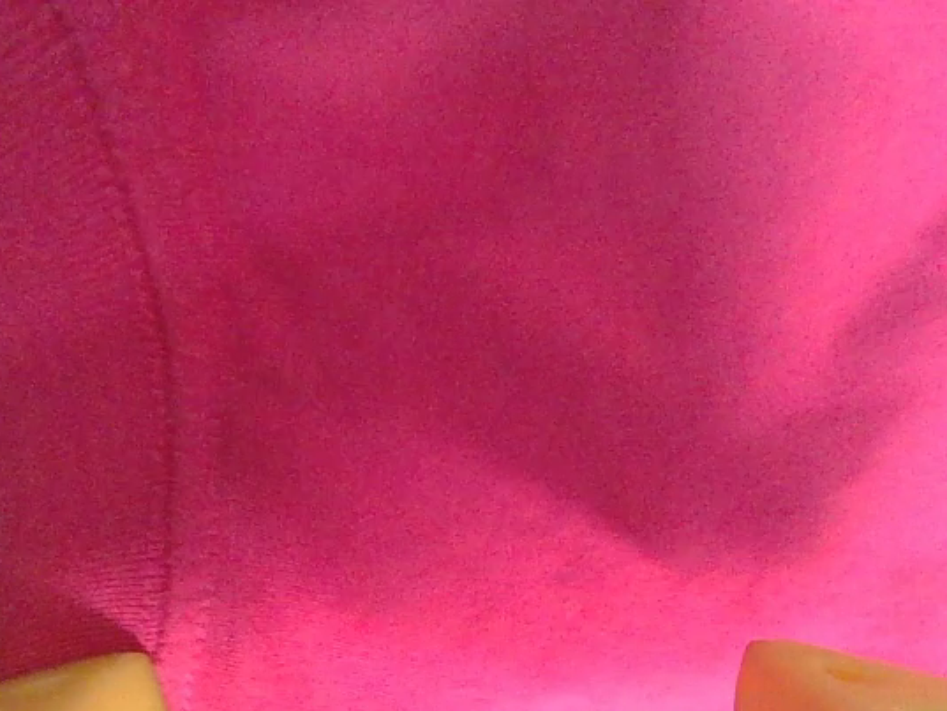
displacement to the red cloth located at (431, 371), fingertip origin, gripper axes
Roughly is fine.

left by 0.00 m, up by 0.04 m, forward by 0.01 m

